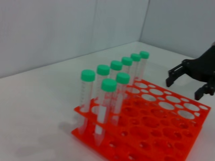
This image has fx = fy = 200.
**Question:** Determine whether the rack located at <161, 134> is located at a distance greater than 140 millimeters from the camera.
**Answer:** Yes

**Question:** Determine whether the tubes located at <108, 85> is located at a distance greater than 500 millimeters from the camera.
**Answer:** No

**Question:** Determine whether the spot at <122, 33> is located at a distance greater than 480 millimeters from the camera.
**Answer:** Yes

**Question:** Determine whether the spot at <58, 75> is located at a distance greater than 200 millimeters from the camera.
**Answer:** Yes

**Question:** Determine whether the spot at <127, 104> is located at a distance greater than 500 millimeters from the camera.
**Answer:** No

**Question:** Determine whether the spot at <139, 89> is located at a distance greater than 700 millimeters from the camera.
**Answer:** No

